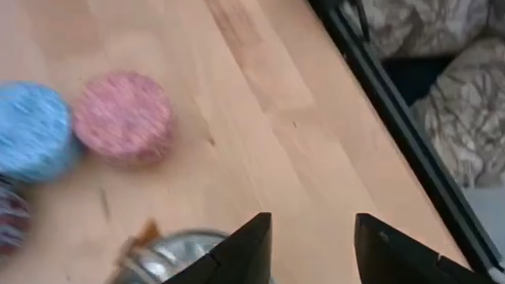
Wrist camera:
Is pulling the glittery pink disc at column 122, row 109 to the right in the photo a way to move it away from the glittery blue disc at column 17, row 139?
yes
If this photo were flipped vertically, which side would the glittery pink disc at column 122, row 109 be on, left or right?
left
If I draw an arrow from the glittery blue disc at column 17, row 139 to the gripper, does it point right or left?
right
